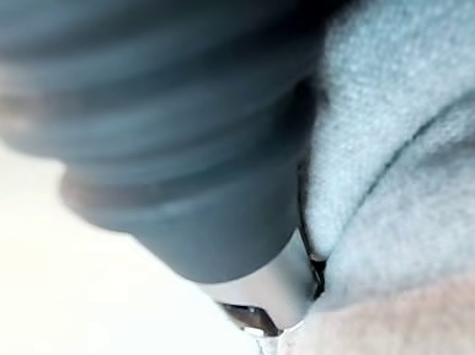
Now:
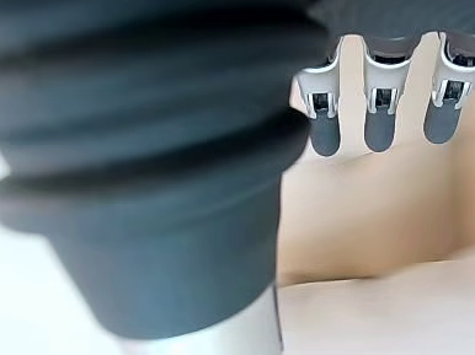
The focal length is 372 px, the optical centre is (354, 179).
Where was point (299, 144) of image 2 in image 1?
on the gripper
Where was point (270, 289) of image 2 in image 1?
on the gripper
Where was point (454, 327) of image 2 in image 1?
out of view
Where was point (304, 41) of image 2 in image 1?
on the gripper
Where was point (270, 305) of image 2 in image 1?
on the gripper
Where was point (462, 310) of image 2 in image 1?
out of view
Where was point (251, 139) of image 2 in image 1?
on the gripper
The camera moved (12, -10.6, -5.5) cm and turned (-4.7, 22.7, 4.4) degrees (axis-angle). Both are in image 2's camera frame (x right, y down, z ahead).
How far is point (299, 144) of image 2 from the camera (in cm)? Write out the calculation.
In image 1: it moves with the camera, so can't triangulate
Estimated depth ≈ 7.2 cm
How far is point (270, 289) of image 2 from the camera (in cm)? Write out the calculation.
In image 1: it moves with the camera, so can't triangulate
Estimated depth ≈ 8.8 cm
